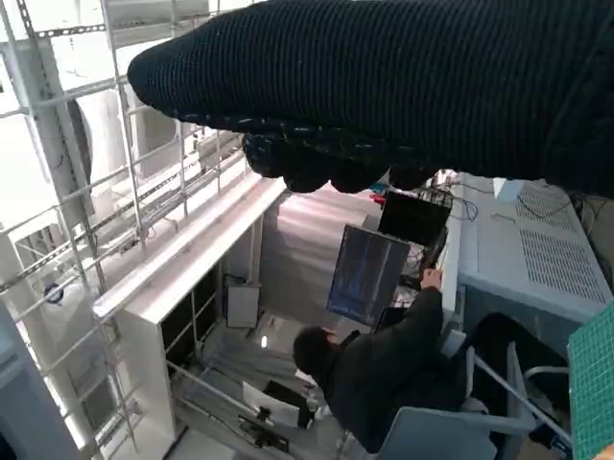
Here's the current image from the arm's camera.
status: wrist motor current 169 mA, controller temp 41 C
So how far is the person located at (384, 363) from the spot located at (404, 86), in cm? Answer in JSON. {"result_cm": 118.1}
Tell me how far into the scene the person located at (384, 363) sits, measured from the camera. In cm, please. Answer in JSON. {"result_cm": 114.1}
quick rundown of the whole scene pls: It's a tilted view of an indoor workspace, with a person in dark clothes sitting in a chair near some screens. A white wire grid runs along the left, and cables and a pale vented panel are on the right. A big black ribbed gripper finger covers much of the top.
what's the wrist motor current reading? The wrist motor current is 169 mA.
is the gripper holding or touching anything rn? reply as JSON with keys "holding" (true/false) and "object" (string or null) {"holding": false, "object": null}
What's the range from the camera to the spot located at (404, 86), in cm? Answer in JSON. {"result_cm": 6.0}
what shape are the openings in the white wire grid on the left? The openings in the wire grid are roughly rectangular.
